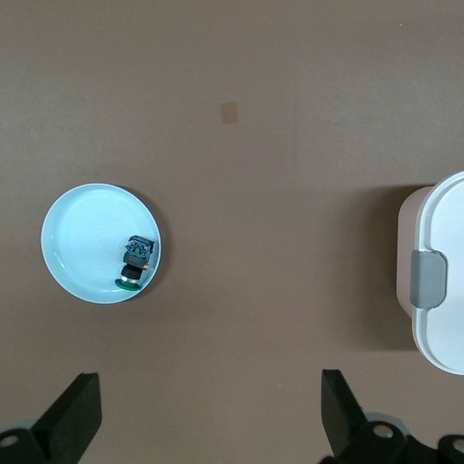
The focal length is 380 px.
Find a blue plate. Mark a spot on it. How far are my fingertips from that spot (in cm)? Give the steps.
Where the fingertips would meet: at (213, 377), depth ~ 16.4 cm
Blue plate: at (89, 226), depth ~ 57.8 cm
Forward = object depth - fingertip depth = 57.8 - 16.4 = 41.4 cm
Right of the fingertips ~ -21.8 cm
Down from the fingertips ~ -7.7 cm
Total distance = sqrt(forward**2 + right**2 + down**2) = sqrt(41.4**2 + (-21.8)**2 + (-7.7)**2) = 47.4 cm
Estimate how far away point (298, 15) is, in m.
0.520
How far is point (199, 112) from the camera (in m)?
0.547
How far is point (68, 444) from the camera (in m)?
0.122
